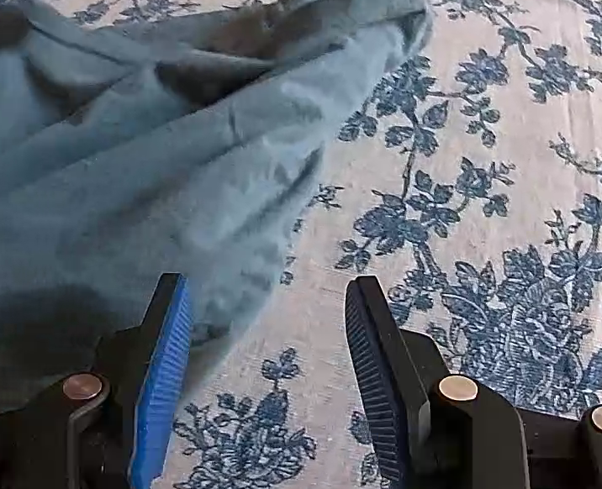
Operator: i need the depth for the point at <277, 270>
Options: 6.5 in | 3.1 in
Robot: 6.5 in
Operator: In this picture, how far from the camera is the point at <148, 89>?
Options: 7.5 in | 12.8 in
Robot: 7.5 in
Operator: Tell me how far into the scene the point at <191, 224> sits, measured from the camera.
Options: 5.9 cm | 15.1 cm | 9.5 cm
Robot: 15.1 cm
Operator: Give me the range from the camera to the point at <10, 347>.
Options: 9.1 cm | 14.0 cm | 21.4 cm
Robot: 14.0 cm
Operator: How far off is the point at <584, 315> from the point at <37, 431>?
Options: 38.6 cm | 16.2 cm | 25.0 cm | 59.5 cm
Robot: 16.2 cm
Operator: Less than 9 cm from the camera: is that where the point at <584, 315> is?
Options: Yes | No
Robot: No
